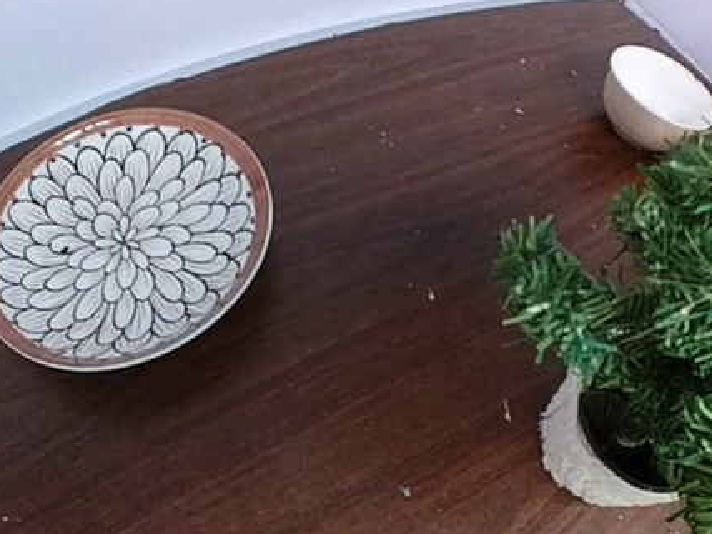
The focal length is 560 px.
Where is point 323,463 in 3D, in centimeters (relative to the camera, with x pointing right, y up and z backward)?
(-2.0, -11.1, -30.7)

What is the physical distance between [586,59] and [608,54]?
0.04 metres

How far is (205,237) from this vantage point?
0.37 m

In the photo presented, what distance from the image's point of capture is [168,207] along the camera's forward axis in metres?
0.38

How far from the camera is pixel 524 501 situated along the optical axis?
0.30 metres

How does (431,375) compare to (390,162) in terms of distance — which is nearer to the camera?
(431,375)

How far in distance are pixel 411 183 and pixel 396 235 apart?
53mm

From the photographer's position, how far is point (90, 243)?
0.36 meters

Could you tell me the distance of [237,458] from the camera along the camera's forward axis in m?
0.30

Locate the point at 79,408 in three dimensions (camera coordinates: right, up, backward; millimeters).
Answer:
(-172, -81, -309)

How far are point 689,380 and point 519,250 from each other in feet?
0.28

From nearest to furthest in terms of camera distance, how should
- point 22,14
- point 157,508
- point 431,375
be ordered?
point 157,508, point 431,375, point 22,14

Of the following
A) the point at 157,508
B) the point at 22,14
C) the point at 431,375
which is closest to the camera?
the point at 157,508

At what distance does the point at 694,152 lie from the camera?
15.3 centimetres

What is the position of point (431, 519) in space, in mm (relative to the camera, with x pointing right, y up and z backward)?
(41, -143, -293)

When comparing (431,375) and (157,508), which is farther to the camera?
(431,375)

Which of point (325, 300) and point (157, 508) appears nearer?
point (157, 508)

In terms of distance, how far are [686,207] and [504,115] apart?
1.168ft

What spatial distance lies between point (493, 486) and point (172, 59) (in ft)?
1.49

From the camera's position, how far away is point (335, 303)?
1.194ft

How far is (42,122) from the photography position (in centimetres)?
44.2

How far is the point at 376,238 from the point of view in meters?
0.40

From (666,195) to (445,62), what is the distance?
400mm
